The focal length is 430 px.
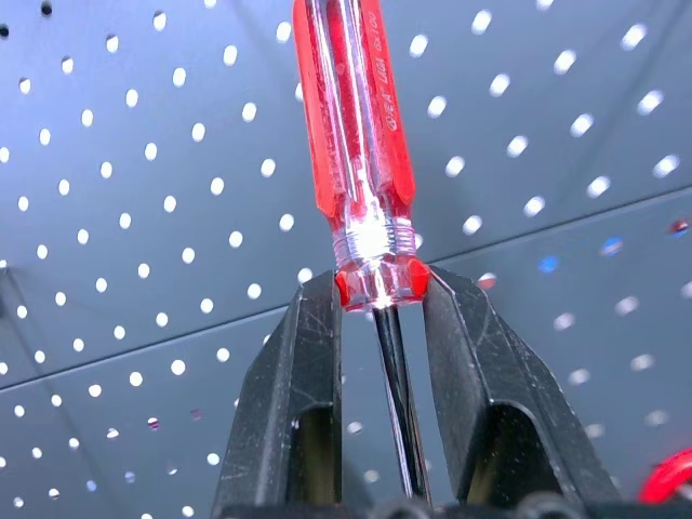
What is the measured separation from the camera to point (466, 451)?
6.6 centimetres

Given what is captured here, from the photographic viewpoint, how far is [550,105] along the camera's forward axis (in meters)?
0.161

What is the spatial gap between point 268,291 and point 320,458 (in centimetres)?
13.2

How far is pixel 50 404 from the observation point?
0.222 meters

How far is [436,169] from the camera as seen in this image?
17.1 cm

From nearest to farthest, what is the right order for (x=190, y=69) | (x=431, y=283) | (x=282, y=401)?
(x=282, y=401)
(x=431, y=283)
(x=190, y=69)

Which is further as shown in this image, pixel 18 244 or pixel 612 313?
pixel 18 244

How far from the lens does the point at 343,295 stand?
10.2 cm

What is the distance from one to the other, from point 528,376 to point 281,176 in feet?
0.460

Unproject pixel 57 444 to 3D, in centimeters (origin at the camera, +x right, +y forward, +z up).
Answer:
(-15.4, 22.6, -9.9)

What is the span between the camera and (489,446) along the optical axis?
64 mm

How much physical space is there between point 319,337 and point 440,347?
0.087 feet

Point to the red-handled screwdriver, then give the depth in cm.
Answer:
(351, 142), 10.4 cm

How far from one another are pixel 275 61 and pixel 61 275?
0.477 feet

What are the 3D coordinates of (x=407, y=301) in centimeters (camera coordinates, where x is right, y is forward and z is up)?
(1.4, 10.0, -0.9)

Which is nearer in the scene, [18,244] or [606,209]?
[606,209]

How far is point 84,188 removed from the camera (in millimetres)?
197

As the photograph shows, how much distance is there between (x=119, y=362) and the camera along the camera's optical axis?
21.0 centimetres
